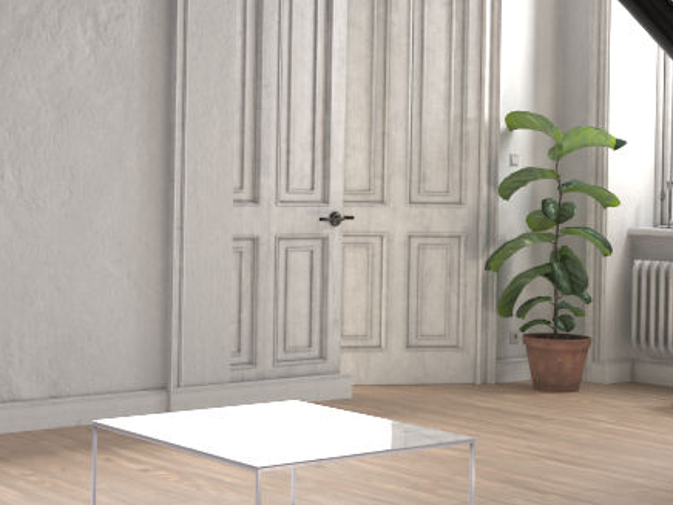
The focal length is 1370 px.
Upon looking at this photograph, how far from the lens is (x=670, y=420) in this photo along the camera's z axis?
23.7 ft

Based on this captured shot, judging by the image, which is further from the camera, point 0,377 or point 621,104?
point 621,104

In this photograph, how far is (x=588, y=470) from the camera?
5873 mm

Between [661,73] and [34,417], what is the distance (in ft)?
15.2

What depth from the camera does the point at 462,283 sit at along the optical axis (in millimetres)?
8317

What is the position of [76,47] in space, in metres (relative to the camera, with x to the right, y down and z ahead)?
(-1.23, -0.98, 6.39)

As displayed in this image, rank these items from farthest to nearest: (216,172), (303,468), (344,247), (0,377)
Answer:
1. (344,247)
2. (216,172)
3. (0,377)
4. (303,468)

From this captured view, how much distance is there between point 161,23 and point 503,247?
98.8 inches

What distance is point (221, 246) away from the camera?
23.1 feet

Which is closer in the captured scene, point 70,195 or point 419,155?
point 70,195

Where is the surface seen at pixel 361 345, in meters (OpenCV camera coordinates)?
(0.14, 0.54, 8.14)

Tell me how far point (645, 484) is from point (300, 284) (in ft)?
7.93

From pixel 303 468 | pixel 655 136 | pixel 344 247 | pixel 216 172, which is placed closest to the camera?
pixel 303 468

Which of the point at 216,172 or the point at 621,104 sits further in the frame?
the point at 621,104

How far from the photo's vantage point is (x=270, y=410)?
184 inches

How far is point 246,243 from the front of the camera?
718cm

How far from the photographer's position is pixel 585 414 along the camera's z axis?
7.34 meters

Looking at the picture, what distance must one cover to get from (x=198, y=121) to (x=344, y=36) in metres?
1.13

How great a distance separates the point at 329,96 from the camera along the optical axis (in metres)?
7.51

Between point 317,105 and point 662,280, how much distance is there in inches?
94.6

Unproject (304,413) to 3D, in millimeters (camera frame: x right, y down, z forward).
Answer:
(-109, 537, 4632)

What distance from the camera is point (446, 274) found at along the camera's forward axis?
8.29 metres

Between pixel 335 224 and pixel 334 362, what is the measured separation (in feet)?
2.49
